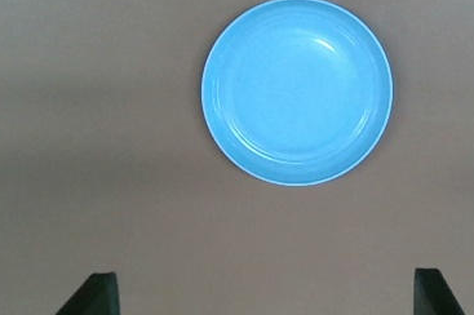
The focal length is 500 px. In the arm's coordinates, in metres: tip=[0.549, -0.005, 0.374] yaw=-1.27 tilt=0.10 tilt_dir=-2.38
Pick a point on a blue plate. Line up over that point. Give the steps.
Blue plate: pixel (297, 93)
Where the gripper would land: (276, 90)
Offset right in the picture ≈ 0.023 m
Offset up in the picture ≈ -0.004 m
Picture right, in the arm's axes = (cos(yaw), sin(yaw)) = (cos(-1.27), sin(-1.27)) = (0.296, -0.955)
Picture up, in the arm's axes = (-sin(yaw), cos(yaw)) = (0.955, 0.296)
Move = offset right * picture right + offset up * picture up = 0.023 * (0.296, -0.955) + (-0.004) * (0.955, 0.296) = (0.003, -0.023) m
Target = tip + move = (0.549, -0.005) + (0.003, -0.023) = (0.552, -0.028) m
Length of the move = sqrt(0.003^2 + (-0.023)^2) = 0.023 m
Lined up before moving (within 0.02 m)? 0.023 >= 0.02, so no
